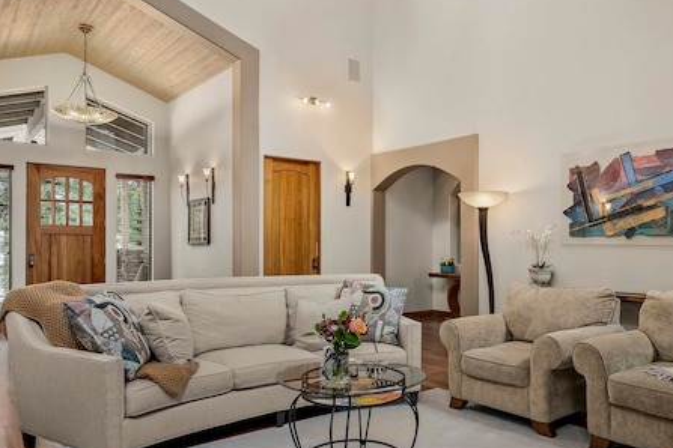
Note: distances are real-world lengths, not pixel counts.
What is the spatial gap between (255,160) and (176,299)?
321 centimetres

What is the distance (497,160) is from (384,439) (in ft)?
12.4

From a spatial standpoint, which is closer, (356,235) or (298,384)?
(298,384)

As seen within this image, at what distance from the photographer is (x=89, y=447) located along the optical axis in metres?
2.79

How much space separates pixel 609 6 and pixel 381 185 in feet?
11.9

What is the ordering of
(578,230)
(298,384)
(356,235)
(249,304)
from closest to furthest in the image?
(298,384) < (249,304) < (578,230) < (356,235)

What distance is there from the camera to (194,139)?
8.11 meters

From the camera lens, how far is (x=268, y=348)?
378 centimetres

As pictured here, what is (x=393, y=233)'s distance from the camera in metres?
8.13

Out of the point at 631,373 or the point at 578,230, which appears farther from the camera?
the point at 578,230

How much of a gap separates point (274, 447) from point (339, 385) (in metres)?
0.83

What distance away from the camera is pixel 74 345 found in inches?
122

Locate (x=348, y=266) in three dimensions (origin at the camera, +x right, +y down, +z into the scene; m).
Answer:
(0.18, 0.59, 7.57)

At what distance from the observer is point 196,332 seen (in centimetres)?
363

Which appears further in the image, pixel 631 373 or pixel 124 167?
pixel 124 167

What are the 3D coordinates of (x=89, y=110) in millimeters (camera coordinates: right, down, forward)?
(-2942, -1358, 6948)

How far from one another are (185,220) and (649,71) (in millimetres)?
6322

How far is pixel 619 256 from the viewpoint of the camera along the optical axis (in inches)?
192

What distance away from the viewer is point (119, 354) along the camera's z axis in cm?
296

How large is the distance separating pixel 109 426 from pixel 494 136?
479 centimetres

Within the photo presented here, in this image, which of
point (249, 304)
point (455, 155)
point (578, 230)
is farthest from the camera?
point (455, 155)

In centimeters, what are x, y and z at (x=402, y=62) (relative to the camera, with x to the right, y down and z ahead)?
(89, -214, 732)

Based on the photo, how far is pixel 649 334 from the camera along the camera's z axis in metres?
3.24
